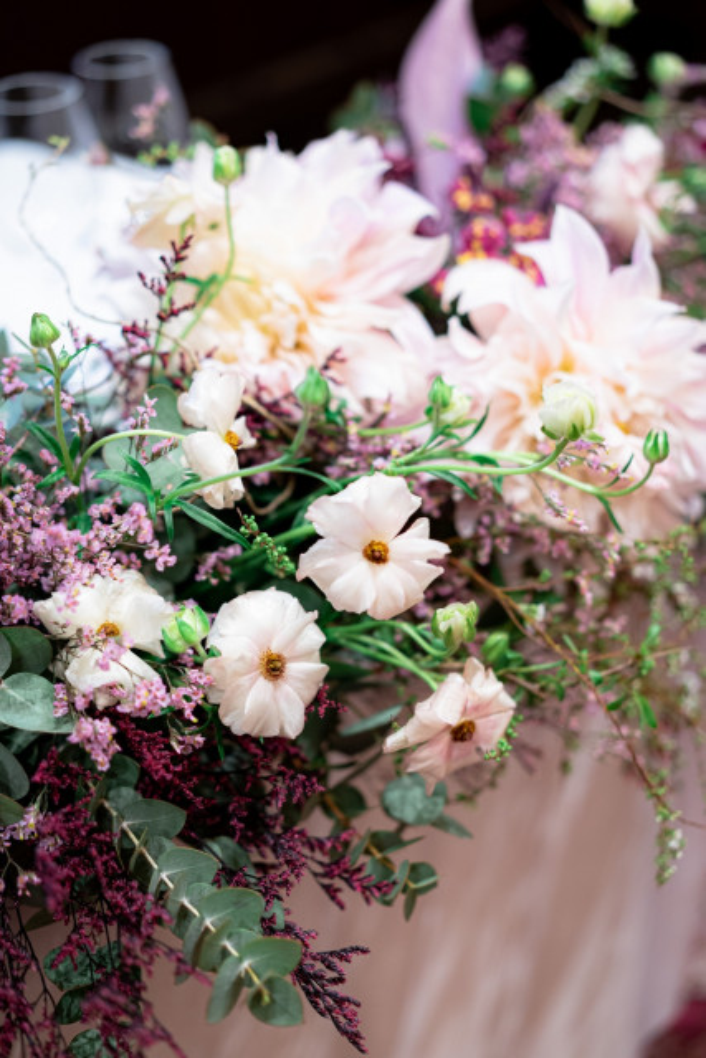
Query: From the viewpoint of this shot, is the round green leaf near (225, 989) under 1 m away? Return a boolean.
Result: True
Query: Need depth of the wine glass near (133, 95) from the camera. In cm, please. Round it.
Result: Approximately 140 cm.
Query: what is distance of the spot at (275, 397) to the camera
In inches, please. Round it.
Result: Approximately 34 in.
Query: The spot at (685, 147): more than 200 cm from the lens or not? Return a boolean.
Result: False
